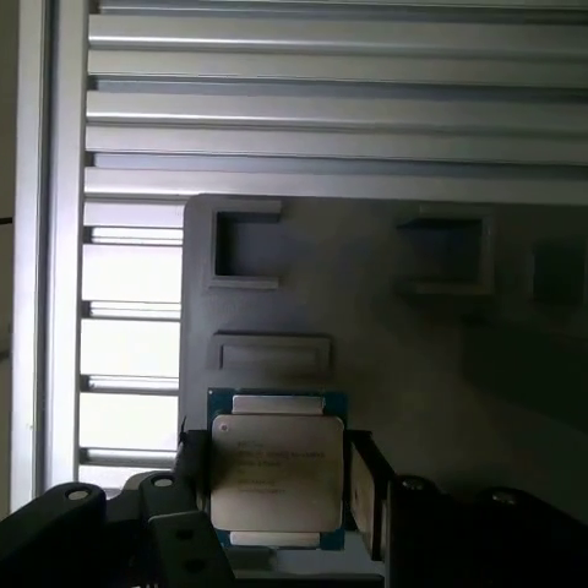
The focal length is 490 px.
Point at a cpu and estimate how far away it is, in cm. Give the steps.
Position in the image: (277, 475)
Edges: (276, 546), (278, 392)
Size in pixels = sqrt((278 - 276)^2 + (546 - 392)^2) = 154 px
Actual size: about 4.8 cm
Distance = focal length * actual size / size in pixels = 490 * 4.8 / 154 = 15.3 cm
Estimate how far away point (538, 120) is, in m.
0.25
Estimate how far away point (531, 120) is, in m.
0.25
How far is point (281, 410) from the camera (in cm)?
15.8
